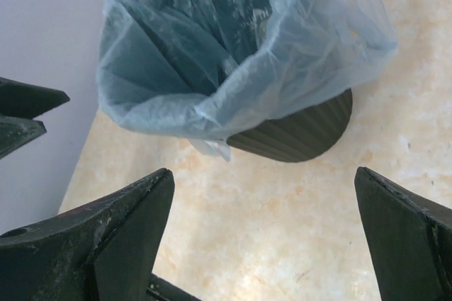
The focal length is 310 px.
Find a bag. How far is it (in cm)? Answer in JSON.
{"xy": [241, 47], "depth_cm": 44.2}
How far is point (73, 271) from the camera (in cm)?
7.3
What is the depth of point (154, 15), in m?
0.35
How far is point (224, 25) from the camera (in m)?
0.42
